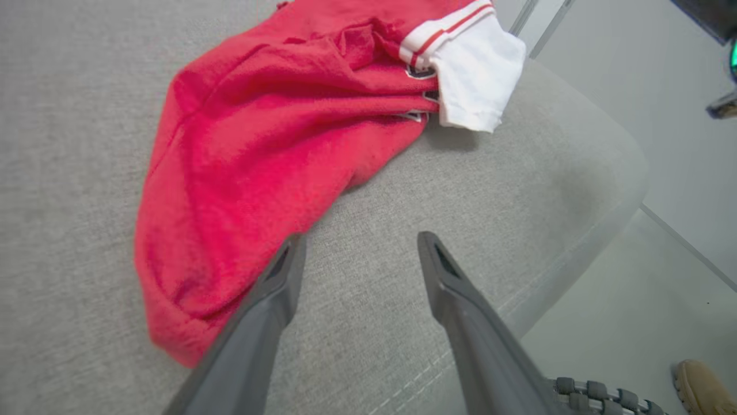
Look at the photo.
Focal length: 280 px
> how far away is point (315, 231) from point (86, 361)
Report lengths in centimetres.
8.9 cm.
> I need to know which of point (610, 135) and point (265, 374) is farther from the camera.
Point (610, 135).
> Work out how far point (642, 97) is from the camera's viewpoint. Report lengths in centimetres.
90.6 cm.
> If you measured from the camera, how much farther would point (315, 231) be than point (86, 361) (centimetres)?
5.1 cm.
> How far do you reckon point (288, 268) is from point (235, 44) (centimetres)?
11.8 cm.
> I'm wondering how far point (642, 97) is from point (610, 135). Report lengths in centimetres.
84.6 cm.
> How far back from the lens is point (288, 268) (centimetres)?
8.5 cm.
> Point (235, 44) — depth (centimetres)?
13.9 cm.
